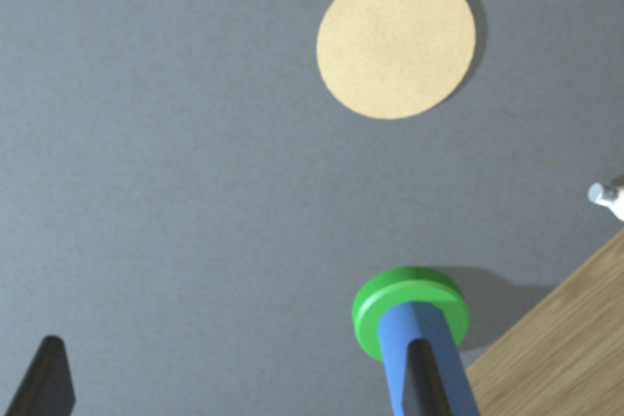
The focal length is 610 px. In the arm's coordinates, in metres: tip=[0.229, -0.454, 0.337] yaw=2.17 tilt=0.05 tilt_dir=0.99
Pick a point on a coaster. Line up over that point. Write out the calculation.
Coaster: at (395, 42)
Where the gripper would land: (257, 1)
Error right in the picture: about 0.088 m
Error up in the picture: about -0.027 m
Picture right, in the arm's axes = (cos(yaw), sin(yaw)) = (cos(2.17), sin(2.17)) = (-0.564, 0.826)
Picture up, in the arm's axes = (-sin(yaw), cos(yaw)) = (-0.826, -0.564)
Move = error right * picture right + error up * picture up = 0.088 * (-0.564, 0.826) + (-0.027) * (-0.826, -0.564) = (-0.027, 0.088) m
New position = tip + move = (0.229, -0.454) + (-0.027, 0.088) = (0.202, -0.366) m
Distance to move = sqrt((-0.027)^2 + 0.088^2) = 0.092 m
Lined up to begin with (within 0.02 m)? 0.092 >= 0.02, so no
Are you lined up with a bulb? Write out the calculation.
Bulb: at (623, 201)
Where the gripper would land: (257, 1)
Error right in the picture: about 0.250 m
Error up in the picture: about -0.138 m
Picture right, in the arm's axes = (cos(yaw), sin(yaw)) = (cos(2.17), sin(2.17)) = (-0.564, 0.826)
Picture up, in the arm's axes = (-sin(yaw), cos(yaw)) = (-0.826, -0.564)
Move = error right * picture right + error up * picture up = 0.250 * (-0.564, 0.826) + (-0.138) * (-0.826, -0.564) = (-0.027, 0.284) m
New position = tip + move = (0.229, -0.454) + (-0.027, 0.284) = (0.202, -0.170) m
Distance to move = sqrt((-0.027)^2 + 0.284^2) = 0.285 m
Lined up (within 0.02 m)? 0.285 >= 0.02, so no
